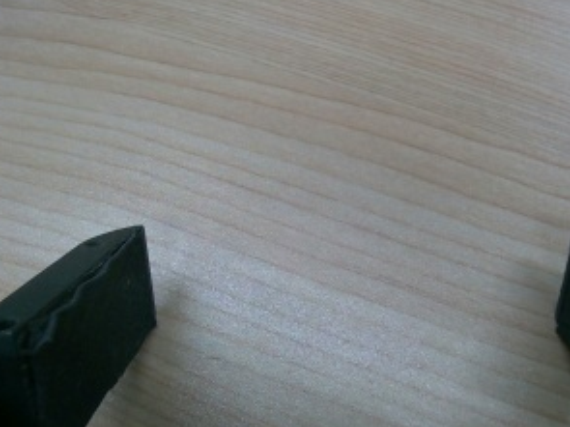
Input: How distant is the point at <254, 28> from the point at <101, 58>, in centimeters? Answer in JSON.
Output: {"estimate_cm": 4.9}
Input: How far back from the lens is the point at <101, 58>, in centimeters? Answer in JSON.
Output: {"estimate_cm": 13.7}
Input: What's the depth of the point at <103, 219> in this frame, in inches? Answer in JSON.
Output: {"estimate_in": 4.3}
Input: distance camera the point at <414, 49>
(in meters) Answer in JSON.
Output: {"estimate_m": 0.130}
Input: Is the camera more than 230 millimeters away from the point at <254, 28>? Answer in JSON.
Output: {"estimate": false}
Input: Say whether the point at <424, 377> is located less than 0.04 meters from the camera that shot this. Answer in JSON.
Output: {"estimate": false}
